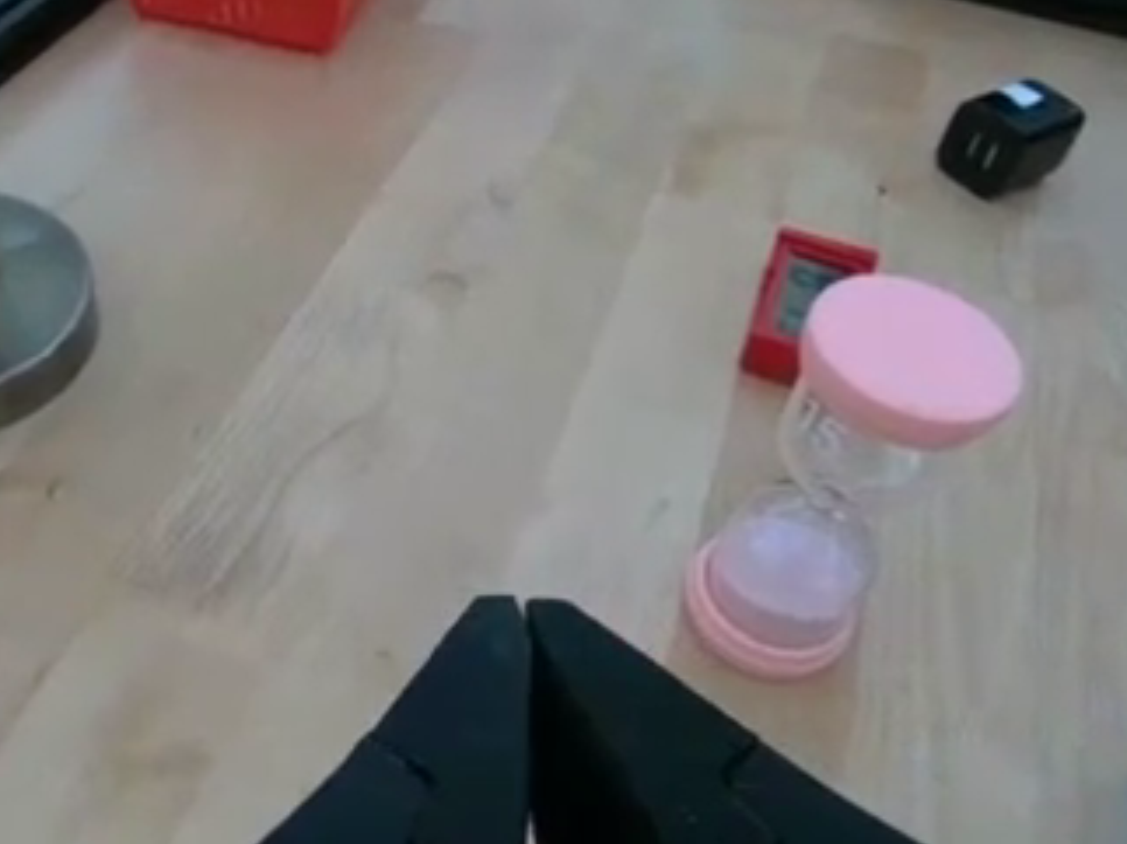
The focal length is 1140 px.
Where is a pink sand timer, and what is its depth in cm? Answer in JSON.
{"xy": [911, 372], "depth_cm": 22.5}
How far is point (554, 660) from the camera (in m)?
0.090
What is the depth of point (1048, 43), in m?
0.533
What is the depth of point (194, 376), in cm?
34.5
